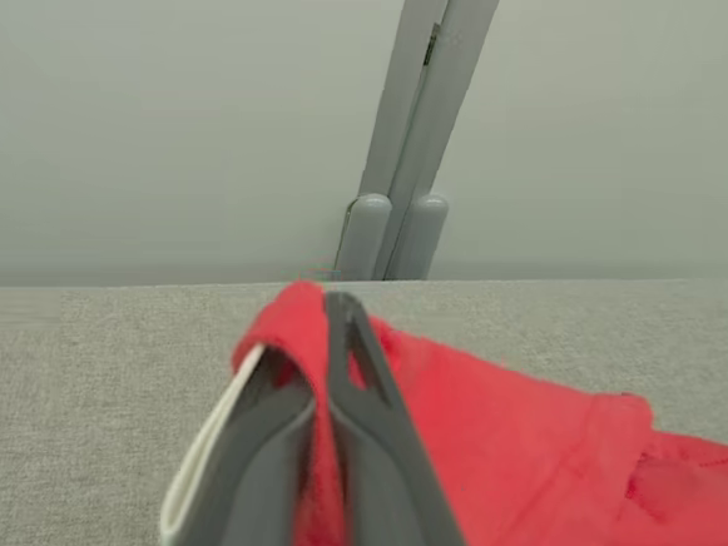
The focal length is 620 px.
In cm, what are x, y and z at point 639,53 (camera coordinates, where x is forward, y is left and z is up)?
(56.0, -24.1, 19.3)

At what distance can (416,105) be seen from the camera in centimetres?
54.6

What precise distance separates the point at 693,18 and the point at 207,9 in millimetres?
412

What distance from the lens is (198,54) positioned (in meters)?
0.46

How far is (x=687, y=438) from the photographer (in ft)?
0.93

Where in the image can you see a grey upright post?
(434, 61)

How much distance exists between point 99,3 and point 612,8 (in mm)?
407

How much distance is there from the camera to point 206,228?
1.878ft

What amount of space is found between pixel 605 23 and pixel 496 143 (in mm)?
131

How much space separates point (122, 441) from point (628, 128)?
56.2cm

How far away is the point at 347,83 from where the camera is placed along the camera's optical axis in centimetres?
51.1

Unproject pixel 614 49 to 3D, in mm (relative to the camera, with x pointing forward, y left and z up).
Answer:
(552, -216, 195)

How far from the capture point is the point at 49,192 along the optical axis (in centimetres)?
50.5

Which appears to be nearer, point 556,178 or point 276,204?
point 276,204

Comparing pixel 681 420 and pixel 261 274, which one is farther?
pixel 261 274

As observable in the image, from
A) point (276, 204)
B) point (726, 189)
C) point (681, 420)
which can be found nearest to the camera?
point (681, 420)

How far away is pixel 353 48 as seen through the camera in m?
0.49

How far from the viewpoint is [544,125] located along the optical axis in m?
0.59
